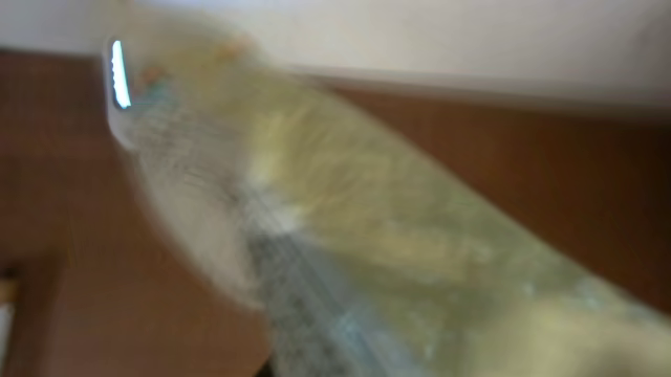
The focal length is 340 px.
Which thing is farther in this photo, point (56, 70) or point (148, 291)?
point (56, 70)

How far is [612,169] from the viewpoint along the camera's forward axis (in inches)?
18.98

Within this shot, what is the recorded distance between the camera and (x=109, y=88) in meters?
0.39

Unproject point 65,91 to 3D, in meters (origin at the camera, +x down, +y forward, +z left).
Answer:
(-0.130, 0.456, 0.362)

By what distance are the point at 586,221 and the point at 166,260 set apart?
545 millimetres

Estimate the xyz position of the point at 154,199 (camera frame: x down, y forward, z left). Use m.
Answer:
(0.015, 0.417, 0.219)

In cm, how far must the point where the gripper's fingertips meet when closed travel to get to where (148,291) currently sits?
37.6

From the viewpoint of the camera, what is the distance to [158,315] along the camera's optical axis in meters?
0.39

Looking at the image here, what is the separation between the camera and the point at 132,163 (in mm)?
434

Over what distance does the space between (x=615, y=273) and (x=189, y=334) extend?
1.757ft

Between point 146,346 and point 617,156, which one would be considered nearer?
point 146,346

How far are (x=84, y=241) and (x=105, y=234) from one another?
25 mm

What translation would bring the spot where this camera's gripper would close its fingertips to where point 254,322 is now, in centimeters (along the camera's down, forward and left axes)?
(12.0, 29.6, 9.0)

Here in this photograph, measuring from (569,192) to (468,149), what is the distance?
0.15m

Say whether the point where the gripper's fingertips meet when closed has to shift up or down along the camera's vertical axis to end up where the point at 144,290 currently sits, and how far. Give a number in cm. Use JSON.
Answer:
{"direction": "down", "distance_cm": 8.5}

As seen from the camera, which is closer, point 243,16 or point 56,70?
point 243,16

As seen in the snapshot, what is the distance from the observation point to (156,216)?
0.42 meters

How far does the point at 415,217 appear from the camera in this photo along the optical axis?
36.0cm

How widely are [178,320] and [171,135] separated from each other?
211mm

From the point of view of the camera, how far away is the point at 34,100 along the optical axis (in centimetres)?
45.0

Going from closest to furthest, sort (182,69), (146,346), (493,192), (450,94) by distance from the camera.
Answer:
1. (146,346)
2. (182,69)
3. (493,192)
4. (450,94)

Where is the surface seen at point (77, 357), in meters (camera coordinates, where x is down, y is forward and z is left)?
(0.186, 0.368, 0.279)

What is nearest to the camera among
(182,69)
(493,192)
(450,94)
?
(182,69)

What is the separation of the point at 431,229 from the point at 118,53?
41.0cm

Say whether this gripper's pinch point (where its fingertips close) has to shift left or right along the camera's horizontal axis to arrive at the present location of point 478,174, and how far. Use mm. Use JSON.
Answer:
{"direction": "right", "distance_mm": 200}

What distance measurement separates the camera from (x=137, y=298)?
0.39 m

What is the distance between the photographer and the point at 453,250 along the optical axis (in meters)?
0.34
